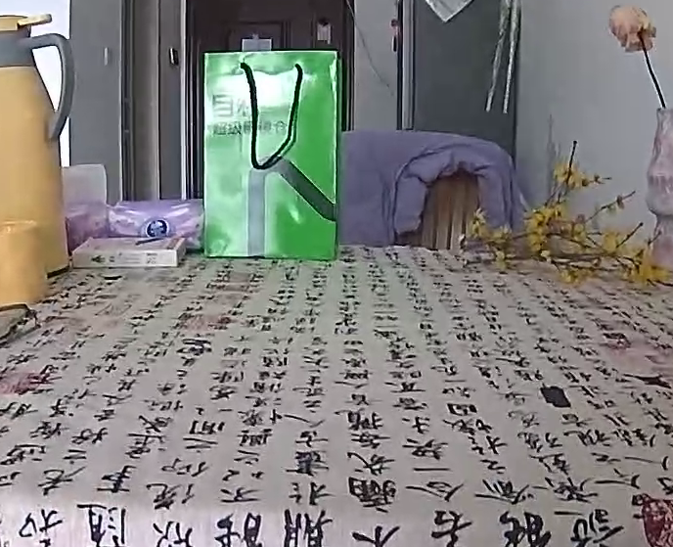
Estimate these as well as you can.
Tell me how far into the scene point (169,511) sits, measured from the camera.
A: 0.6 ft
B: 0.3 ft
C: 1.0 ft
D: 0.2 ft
C
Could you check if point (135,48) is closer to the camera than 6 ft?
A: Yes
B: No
B
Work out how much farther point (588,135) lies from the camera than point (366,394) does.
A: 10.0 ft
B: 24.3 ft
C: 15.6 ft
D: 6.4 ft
D
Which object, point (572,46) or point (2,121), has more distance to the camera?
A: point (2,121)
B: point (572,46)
B
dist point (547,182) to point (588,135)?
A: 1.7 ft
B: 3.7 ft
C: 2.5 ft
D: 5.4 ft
A
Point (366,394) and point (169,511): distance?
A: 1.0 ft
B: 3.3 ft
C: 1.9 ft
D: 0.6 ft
D
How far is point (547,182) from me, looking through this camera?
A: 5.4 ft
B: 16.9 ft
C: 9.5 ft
C
